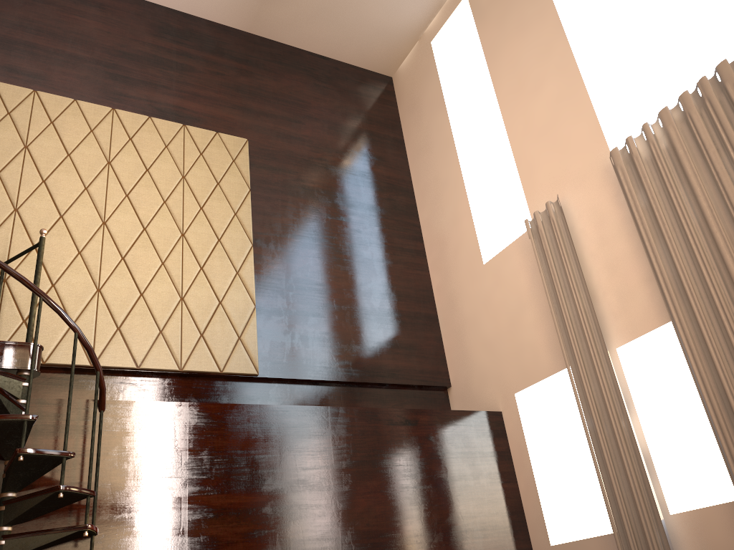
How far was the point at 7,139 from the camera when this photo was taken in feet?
16.0

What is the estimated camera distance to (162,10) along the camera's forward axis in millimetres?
6335

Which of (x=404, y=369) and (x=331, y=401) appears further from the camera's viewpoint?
(x=404, y=369)

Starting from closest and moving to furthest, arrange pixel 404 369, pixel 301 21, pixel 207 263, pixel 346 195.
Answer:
pixel 207 263 → pixel 404 369 → pixel 346 195 → pixel 301 21

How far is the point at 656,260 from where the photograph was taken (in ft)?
13.0

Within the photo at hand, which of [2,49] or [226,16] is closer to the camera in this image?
[2,49]

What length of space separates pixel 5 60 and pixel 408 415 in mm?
4350

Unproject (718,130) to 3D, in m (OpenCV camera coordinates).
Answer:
(2.06, -0.85, 3.72)

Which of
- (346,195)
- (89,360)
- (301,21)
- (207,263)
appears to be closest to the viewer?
(89,360)

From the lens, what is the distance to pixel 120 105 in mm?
5557

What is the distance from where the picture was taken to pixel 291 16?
263 inches

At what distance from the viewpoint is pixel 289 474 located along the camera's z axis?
4.11 meters

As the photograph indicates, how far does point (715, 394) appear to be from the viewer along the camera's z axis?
11.7ft

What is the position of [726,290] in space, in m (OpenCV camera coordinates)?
(2.04, 0.09, 3.60)

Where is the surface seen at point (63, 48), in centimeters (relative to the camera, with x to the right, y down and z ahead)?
(-265, -198, 556)

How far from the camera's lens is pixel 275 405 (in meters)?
4.28

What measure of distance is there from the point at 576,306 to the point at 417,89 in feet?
11.6

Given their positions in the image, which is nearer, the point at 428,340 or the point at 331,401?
the point at 331,401

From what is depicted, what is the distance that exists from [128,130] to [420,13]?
3365 millimetres

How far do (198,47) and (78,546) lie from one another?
4743 millimetres

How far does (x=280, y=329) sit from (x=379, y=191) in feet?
6.74

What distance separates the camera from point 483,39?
19.9 ft

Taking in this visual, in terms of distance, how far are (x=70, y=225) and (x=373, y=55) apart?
402 centimetres
